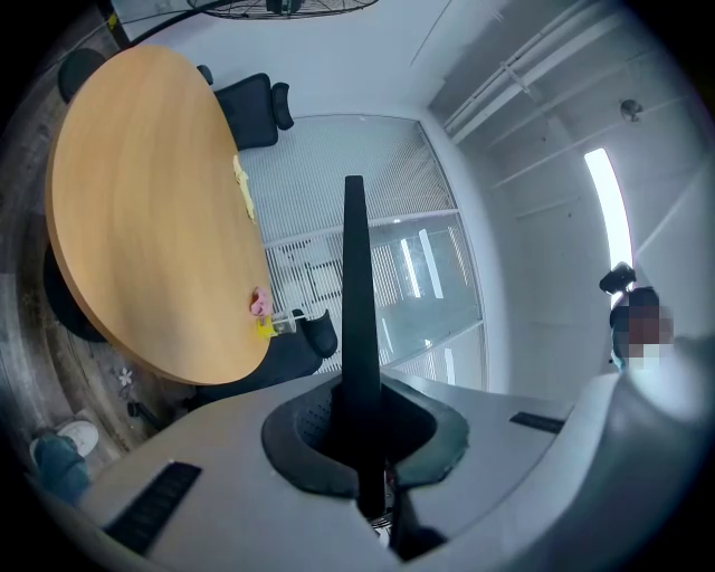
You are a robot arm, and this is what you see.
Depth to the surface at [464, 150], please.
roughly 1.48 metres
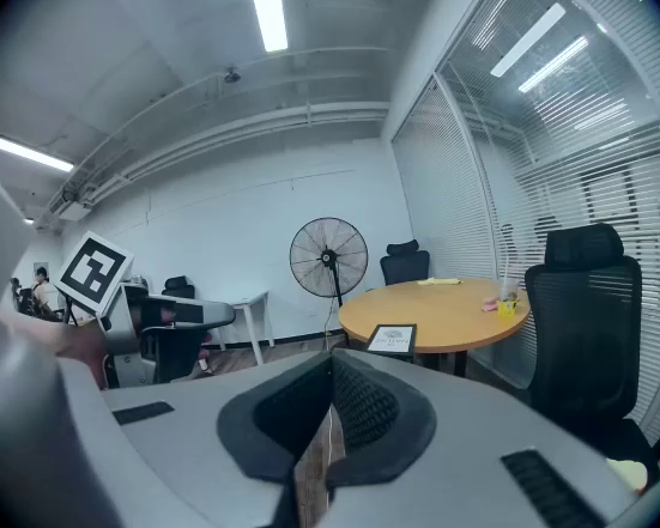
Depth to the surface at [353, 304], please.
roughly 1.06 metres
